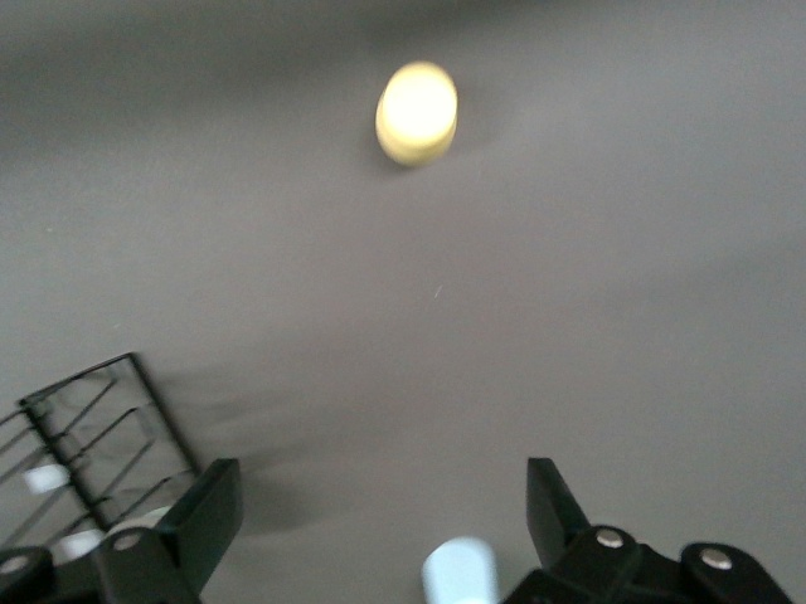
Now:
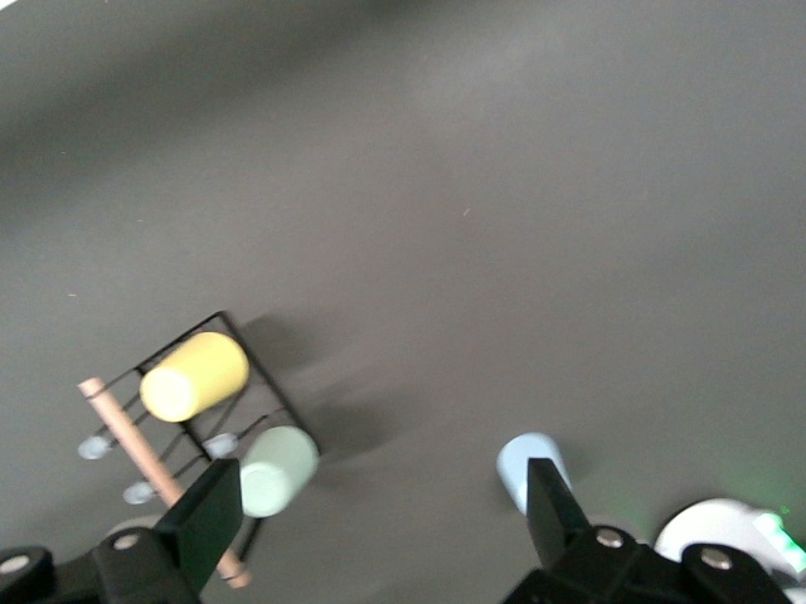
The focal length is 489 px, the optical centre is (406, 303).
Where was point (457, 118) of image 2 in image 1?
[447, 183]
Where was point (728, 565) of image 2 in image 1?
on the gripper
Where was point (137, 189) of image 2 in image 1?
[51, 192]
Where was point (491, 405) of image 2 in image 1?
[428, 503]
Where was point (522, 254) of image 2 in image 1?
[492, 348]
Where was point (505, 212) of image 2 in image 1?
[483, 298]
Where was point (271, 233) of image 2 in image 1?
[206, 273]
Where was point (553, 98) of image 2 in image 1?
[561, 181]
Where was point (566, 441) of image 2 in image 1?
[503, 552]
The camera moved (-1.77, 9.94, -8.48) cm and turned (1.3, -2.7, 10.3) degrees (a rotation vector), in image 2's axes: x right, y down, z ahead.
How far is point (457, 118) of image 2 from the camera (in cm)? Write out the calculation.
Match in image 1: (447, 183)
Lens distortion: small
Corrected for the turn = (447, 183) rotated by (-1.3, 2.7, -10.3) degrees = (449, 187)
Disparity in y = 187 - 118 = 69 px
Pixels from centre = 187 - 303 = -116 px
Depth = (focal length · move down - pixels from centre · move ahead) / disparity = (489 · 9.94 - (-116) · (-8.48)) / 69 = (4860.66 - 983.68) / 69 = 3876.98 / 69 = 56.2 cm
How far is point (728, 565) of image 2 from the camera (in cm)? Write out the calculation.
Match in image 1: it moves with the camera, so can't triangulate
Depth by eye ≈ 9.2 cm
